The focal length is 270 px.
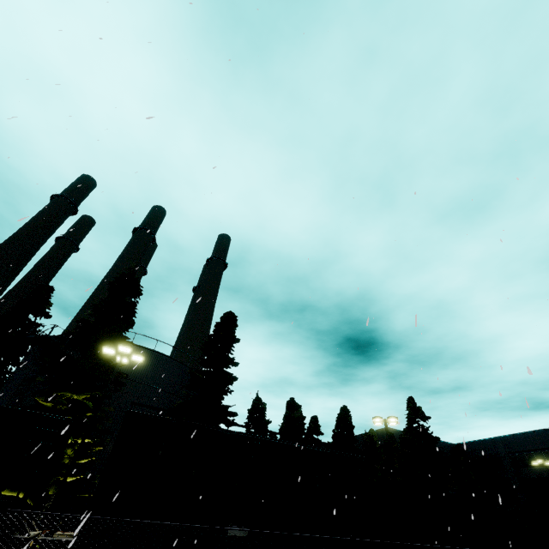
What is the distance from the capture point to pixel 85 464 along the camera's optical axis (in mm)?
18562

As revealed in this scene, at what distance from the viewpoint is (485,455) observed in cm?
4531

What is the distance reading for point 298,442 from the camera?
128ft

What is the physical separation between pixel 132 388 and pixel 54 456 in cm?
1523

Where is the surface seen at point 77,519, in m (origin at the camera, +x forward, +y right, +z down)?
(17.81, -12.77, 15.89)

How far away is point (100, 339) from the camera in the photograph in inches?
857

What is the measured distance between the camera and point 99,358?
21047 mm

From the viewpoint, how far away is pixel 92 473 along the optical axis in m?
19.3

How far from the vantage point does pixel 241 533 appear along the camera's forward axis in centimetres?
2328

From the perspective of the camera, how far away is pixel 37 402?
1662 cm

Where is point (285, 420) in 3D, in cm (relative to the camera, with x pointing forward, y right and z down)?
(4200, 164, 2238)

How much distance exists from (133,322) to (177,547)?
16621 millimetres

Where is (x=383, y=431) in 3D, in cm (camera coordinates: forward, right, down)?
(4534, 1807, 2600)

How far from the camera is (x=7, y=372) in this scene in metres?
23.9
